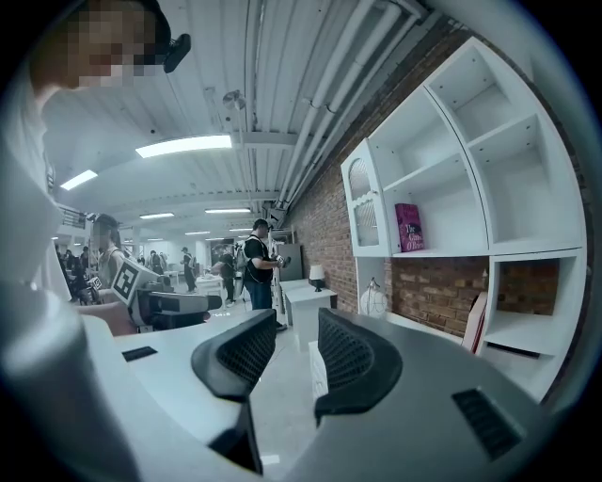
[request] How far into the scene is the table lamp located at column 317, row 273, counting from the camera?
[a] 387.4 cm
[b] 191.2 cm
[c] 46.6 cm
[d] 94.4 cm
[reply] [b]
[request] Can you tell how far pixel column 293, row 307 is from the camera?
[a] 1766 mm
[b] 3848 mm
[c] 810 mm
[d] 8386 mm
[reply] [a]
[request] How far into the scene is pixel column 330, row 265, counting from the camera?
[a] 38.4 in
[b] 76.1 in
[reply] [b]
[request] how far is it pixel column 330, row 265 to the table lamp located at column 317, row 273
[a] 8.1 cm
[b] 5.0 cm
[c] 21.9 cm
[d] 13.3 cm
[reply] [c]
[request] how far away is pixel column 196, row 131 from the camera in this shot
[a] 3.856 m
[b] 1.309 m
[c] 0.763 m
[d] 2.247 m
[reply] [b]
